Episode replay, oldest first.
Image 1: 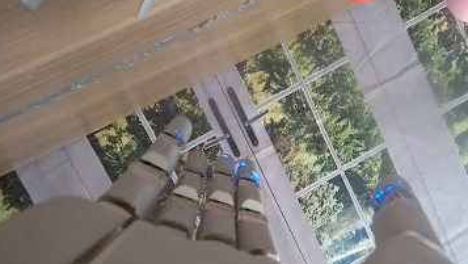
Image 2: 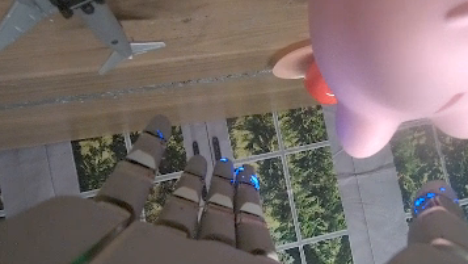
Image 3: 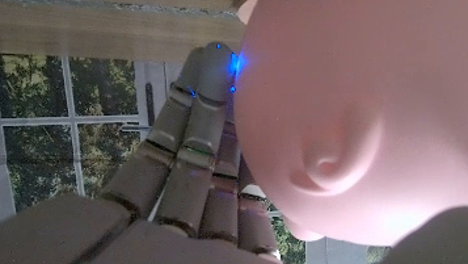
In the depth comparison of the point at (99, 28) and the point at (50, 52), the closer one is the point at (99, 28).
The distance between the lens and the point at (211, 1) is 0.306 meters.
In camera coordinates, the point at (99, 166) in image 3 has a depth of 0.578 meters.
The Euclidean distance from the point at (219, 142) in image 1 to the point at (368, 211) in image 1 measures 0.365 meters.
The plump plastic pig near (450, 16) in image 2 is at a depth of 0.106 meters.
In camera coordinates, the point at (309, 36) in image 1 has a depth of 0.640 meters.
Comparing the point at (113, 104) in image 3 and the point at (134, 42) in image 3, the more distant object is the point at (113, 104) in image 3.
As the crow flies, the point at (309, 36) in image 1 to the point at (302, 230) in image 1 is 0.390 meters.
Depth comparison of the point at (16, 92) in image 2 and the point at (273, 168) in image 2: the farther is the point at (273, 168) in image 2.
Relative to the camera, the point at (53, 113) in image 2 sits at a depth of 0.446 meters.
